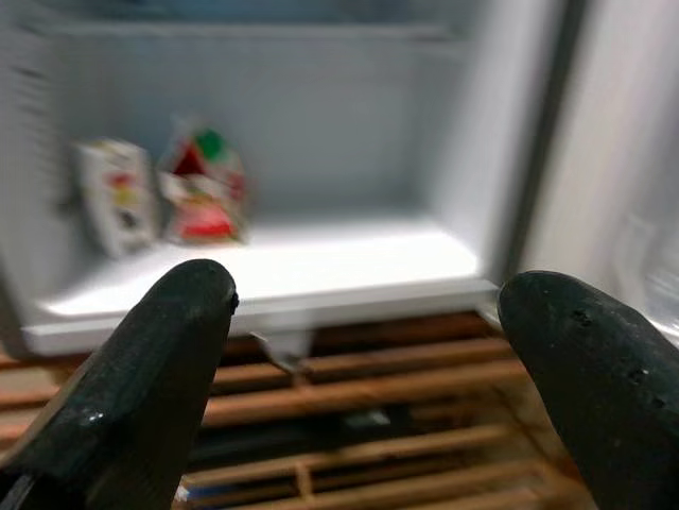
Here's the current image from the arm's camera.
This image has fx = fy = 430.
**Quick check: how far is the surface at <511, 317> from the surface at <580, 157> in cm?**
20.9 cm

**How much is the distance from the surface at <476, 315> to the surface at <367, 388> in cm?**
12.7 cm

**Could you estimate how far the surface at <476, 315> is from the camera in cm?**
37.9 cm

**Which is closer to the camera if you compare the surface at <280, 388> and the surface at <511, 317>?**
The surface at <511, 317>

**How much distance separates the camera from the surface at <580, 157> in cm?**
26.0 cm

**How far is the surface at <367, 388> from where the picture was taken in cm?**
31.5 cm

